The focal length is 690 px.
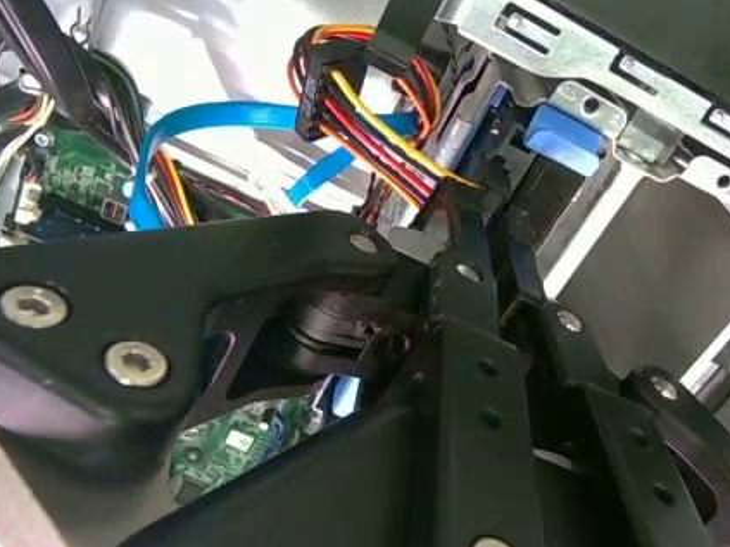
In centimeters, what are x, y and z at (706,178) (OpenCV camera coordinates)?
(7.7, -2.2, 14.8)

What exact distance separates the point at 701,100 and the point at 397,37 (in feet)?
0.201

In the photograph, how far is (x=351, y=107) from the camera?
0.519ft

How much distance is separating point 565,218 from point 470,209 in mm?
34

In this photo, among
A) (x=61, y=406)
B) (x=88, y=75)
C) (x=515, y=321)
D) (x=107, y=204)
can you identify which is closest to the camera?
(x=61, y=406)

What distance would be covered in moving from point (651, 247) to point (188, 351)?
0.212m

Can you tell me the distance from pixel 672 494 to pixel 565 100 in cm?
8.7

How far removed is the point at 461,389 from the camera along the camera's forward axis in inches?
3.42

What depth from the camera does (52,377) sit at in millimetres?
70

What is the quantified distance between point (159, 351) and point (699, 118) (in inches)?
4.41

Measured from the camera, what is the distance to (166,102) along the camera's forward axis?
0.322 meters

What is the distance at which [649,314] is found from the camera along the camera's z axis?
0.223 metres

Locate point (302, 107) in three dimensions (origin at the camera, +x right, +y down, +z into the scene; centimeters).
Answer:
(-1.4, -3.9, 16.3)

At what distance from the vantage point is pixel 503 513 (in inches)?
2.79

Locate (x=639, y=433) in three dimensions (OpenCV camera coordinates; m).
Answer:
(0.040, 0.023, 0.096)

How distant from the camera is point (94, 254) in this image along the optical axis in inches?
3.40

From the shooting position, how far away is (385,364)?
0.116m

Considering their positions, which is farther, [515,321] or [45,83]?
[45,83]

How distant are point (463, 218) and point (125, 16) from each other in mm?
232

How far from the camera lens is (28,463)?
0.236 feet

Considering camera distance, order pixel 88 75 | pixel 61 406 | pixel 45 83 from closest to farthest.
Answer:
1. pixel 61 406
2. pixel 45 83
3. pixel 88 75

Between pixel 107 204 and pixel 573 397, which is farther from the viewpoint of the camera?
pixel 107 204

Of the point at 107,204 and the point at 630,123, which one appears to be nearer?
the point at 630,123
